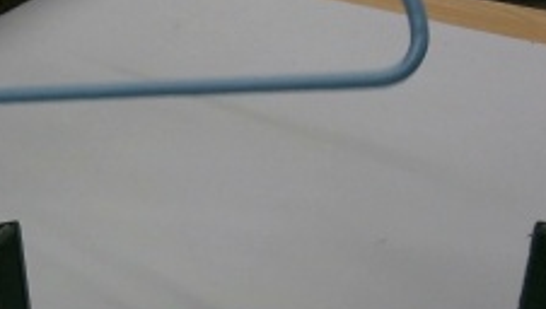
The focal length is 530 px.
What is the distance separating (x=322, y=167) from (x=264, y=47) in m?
0.141

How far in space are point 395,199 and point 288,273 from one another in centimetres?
7.3

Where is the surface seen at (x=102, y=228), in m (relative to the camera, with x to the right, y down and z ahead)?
(-0.089, 0.039, 0.266)

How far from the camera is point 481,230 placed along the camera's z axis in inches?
10.16

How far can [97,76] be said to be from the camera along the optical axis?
0.383 metres

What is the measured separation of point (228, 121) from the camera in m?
0.333

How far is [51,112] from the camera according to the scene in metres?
0.349

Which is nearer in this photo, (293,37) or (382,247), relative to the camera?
(382,247)

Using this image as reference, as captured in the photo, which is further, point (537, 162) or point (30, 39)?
point (30, 39)

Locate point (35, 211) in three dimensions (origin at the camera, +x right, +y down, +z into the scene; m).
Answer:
(-0.131, 0.031, 0.277)

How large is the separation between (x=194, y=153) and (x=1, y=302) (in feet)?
0.772

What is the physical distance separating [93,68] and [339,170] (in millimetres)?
210

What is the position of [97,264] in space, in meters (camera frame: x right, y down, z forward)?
(-0.086, 0.054, 0.248)

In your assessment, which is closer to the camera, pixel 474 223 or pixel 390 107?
pixel 474 223

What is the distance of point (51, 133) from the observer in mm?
331

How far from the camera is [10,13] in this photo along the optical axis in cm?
47.4

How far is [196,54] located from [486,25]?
228 mm

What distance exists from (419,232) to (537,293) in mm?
172

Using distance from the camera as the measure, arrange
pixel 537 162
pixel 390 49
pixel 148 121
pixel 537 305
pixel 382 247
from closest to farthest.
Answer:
pixel 537 305, pixel 382 247, pixel 537 162, pixel 148 121, pixel 390 49

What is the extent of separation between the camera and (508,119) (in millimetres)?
322

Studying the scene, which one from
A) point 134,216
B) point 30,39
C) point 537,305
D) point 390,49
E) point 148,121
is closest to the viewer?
point 537,305

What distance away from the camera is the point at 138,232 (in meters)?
0.263

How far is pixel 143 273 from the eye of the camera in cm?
24.3
